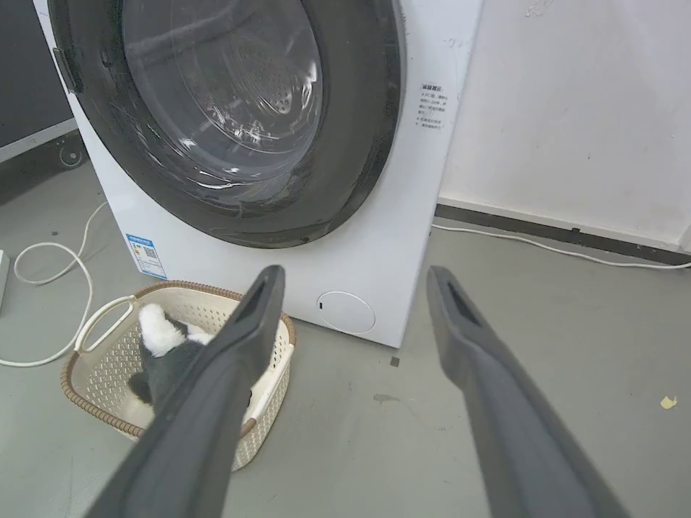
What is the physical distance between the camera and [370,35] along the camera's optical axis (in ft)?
1.112

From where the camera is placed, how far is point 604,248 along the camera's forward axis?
95.8 cm

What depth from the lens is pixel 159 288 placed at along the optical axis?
1.958ft

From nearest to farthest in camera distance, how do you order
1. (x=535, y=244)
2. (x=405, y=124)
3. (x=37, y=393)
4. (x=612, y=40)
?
(x=405, y=124), (x=37, y=393), (x=612, y=40), (x=535, y=244)

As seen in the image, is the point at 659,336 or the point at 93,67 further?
the point at 659,336

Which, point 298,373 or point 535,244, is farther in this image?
point 535,244

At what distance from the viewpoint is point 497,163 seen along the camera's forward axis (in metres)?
0.921

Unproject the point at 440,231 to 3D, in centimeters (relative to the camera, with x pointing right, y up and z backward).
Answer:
(27.2, 8.2, -102.0)

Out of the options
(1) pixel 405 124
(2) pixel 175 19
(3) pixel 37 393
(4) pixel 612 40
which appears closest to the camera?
(1) pixel 405 124

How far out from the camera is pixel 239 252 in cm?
63.9

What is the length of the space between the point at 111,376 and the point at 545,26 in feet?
3.469

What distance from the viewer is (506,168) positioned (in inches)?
36.25

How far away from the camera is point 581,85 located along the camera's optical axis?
760 mm

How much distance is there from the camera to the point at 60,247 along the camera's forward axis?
90.5cm

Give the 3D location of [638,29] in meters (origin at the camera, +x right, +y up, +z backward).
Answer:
(0.587, 0.462, -0.672)

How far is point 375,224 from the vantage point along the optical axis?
50.9 centimetres

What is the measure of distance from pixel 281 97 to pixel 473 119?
1.889ft

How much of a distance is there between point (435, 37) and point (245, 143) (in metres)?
0.323

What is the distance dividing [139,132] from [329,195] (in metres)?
0.317

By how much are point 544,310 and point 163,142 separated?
32.86 inches

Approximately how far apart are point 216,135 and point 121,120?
0.135 metres

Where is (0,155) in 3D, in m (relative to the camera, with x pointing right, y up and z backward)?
(-0.998, 0.299, -0.971)

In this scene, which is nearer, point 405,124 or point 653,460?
point 405,124
